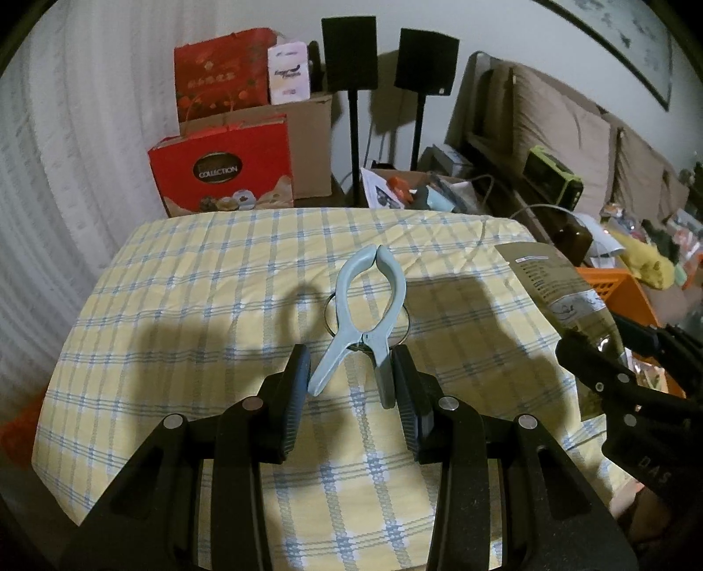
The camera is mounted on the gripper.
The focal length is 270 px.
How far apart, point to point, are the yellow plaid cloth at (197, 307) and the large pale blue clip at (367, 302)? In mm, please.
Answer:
153
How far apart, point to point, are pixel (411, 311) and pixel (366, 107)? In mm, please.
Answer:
932
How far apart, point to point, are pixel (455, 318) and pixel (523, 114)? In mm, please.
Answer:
827
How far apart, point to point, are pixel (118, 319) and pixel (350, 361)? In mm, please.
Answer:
239
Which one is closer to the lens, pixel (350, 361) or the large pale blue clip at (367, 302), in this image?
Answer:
pixel (350, 361)
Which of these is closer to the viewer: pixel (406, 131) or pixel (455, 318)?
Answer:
pixel (455, 318)
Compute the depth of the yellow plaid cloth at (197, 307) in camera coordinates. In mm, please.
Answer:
219
